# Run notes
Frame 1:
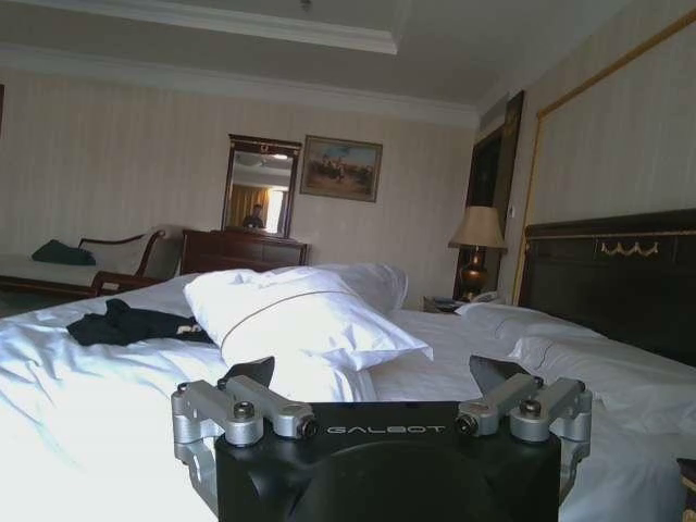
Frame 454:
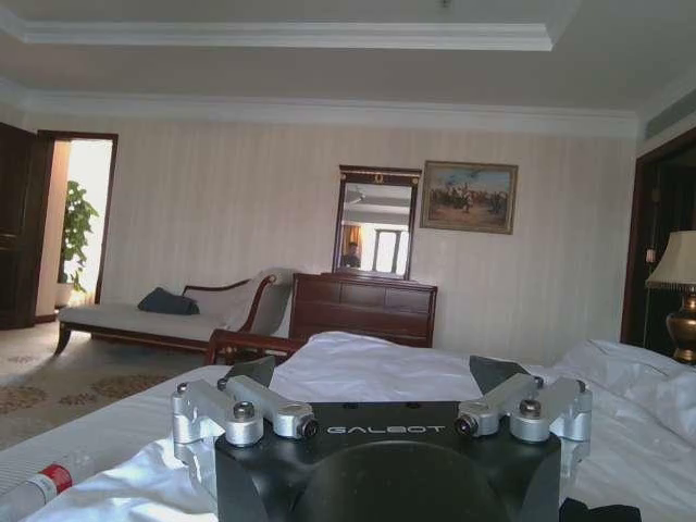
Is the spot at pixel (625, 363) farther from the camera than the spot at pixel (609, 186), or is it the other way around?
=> spot at pixel (609, 186)
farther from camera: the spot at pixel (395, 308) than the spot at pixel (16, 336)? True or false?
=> False
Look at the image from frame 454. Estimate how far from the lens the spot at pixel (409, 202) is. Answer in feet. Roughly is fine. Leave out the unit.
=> 12
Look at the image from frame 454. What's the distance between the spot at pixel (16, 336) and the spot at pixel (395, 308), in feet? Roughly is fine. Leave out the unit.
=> 11
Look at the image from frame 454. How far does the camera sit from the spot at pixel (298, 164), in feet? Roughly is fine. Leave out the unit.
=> 13
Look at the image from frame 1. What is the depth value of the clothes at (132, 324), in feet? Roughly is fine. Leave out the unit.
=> 3
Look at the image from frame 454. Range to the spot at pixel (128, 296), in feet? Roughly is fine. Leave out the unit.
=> 13
